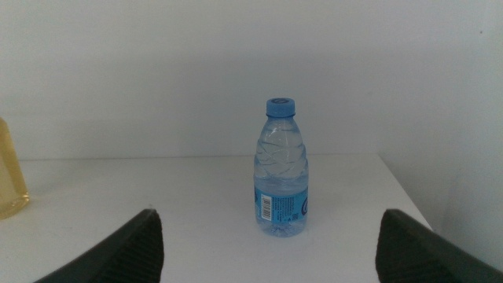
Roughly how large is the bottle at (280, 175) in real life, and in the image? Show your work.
Actual size ≈ 16.2 cm
Opposite edges: (280, 98), (280, 237)
Size in the image = 237 - 98 = 139 px
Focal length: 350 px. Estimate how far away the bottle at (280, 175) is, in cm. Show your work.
Distance from the camera = focal length * actual size / size in the image = 350 * 16.2 / 139 = 40.8 cm
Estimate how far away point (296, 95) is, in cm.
59.5
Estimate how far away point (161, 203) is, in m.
0.501
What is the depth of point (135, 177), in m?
0.581
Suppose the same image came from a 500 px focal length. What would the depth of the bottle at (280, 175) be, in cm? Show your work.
Distance from the camera = focal length * actual size / size in the image = 500 * 16.2 / 139 = 58.3 cm
